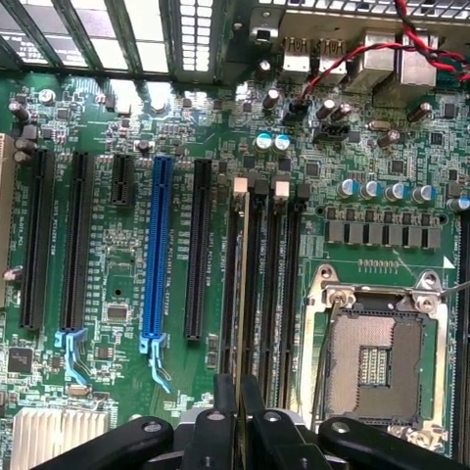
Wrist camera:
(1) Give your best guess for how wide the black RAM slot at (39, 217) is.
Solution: 12 mm
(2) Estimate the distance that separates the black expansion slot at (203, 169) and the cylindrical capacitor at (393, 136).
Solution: 98 mm
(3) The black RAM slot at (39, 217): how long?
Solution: 89 mm
